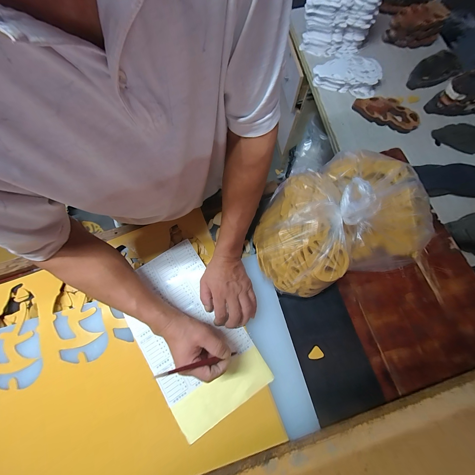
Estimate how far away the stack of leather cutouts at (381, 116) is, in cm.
73.0
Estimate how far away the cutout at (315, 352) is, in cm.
43.9
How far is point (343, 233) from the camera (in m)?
0.374
